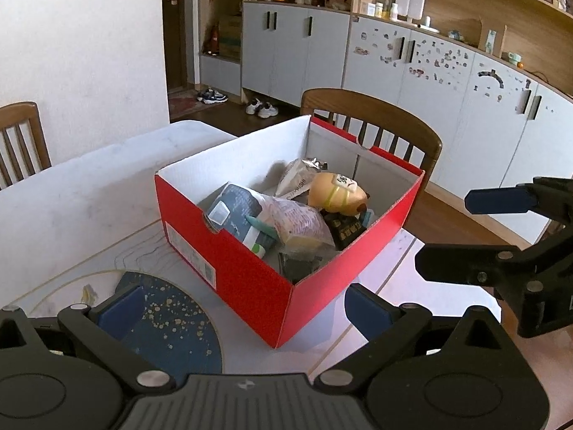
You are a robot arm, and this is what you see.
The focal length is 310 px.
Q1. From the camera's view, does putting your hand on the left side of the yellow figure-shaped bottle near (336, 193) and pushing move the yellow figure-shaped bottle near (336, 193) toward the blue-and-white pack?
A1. no

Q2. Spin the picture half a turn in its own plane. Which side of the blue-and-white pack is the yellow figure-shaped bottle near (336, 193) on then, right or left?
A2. left

